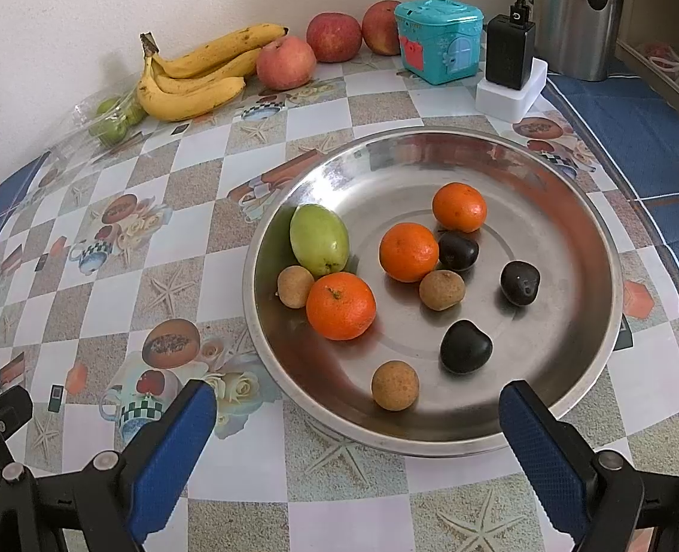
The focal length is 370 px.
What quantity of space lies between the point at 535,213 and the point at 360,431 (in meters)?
0.193

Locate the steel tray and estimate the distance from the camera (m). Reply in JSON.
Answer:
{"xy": [584, 350], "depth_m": 0.165}

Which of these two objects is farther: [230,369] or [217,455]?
[230,369]

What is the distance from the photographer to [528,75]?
0.286 m

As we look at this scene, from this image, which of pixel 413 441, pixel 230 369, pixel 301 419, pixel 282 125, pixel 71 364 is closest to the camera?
pixel 413 441

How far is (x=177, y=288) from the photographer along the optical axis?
27.1cm

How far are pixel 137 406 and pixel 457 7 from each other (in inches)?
18.13

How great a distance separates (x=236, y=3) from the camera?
0.412m

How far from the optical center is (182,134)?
0.394 meters

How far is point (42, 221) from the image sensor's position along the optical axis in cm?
38.3

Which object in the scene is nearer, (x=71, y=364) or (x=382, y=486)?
(x=382, y=486)

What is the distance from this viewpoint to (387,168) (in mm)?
278

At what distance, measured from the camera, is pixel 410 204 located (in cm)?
26.9

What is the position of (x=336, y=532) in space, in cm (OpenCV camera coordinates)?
(-0.3, 13.4, 15.9)

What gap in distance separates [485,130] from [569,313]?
19.3 cm

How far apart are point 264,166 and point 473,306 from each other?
8.84 inches

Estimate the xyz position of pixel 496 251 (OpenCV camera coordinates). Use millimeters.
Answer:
(106, -17, 233)

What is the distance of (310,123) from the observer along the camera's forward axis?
1.148ft
